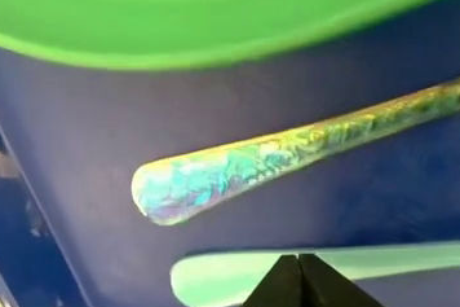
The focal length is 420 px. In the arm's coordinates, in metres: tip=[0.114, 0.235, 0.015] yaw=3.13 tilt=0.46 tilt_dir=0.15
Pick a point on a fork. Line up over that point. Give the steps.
Fork: at (355, 134)
Spot straight below the gripper: (317, 238)
Offset right in the picture ~ 0.008 m
Offset up in the picture ~ 0.033 m
Picture right, in the arm's axes = (cos(yaw), sin(yaw)) = (cos(3.13), sin(3.13)) = (-1.000, 0.012)
Picture up, in the arm's axes = (-sin(yaw), cos(yaw)) = (-0.012, -1.000)
Move = offset right * picture right + offset up * picture up = 0.008 * (-1.000, 0.012) + 0.033 * (-0.012, -1.000) = (-0.008, -0.033) m
Target = tip + move = (0.114, 0.235) + (-0.008, -0.033) = (0.106, 0.202) m
Length of the move = sqrt((-0.008)**2 + (-0.033)**2) = 0.034 m
Lined up to begin with (within 0.02 m)? 0.034 >= 0.02, so no
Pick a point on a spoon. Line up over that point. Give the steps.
Spoon: at (420, 261)
Spot straight below the gripper: (317, 238)
Offset right in the picture ~ 0.029 m
Offset up in the picture ~ -0.001 m
Picture right, in the arm's axes = (cos(yaw), sin(yaw)) = (cos(3.13), sin(3.13)) = (-1.000, 0.012)
Picture up, in the arm's axes = (-sin(yaw), cos(yaw)) = (-0.012, -1.000)
Move = offset right * picture right + offset up * picture up = 0.029 * (-1.000, 0.012) + (-0.001) * (-0.012, -1.000) = (-0.029, 0.001) m
Target = tip + move = (0.114, 0.235) + (-0.029, 0.001) = (0.085, 0.236) m
Length of the move = sqrt((-0.029)**2 + 0.001**2) = 0.029 m
Lined up to begin with (within 0.02 m)? 0.029 >= 0.02, so no
